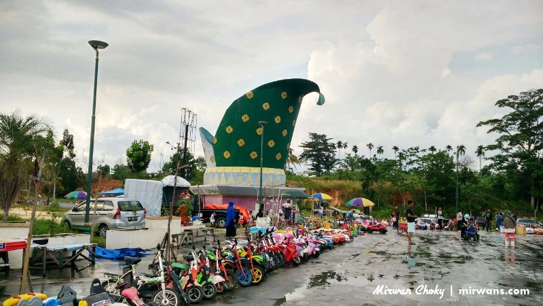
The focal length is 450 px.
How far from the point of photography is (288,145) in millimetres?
39812

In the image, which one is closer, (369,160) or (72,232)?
(72,232)

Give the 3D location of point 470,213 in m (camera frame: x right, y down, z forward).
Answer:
(21.68, 6.56, 48.59)

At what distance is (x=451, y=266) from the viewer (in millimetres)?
12289

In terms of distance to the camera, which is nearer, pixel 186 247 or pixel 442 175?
pixel 186 247

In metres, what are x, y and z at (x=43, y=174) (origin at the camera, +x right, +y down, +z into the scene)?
(-8.14, 0.76, 15.90)

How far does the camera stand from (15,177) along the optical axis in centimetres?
1465

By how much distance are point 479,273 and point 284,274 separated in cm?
487

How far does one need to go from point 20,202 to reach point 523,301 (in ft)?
56.5

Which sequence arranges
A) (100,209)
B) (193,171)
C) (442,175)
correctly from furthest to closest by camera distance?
(193,171) → (442,175) → (100,209)

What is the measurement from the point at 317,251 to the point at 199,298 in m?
6.62

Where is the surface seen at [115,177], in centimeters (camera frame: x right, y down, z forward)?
(-2566, 397, 7331)

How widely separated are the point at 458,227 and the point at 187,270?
2699cm

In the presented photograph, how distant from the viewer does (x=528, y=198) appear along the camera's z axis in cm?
4912

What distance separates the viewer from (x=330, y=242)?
1666 cm

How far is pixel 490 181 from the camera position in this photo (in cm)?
5362

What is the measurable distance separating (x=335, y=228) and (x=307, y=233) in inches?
358

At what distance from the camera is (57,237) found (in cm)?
1173

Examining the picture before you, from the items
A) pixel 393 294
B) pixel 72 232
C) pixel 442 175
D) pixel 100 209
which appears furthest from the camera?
pixel 442 175

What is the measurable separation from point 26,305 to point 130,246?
902cm

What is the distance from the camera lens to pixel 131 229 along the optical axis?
14.9 meters

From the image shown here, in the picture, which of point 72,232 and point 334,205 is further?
point 334,205

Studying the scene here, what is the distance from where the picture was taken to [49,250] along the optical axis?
1055cm
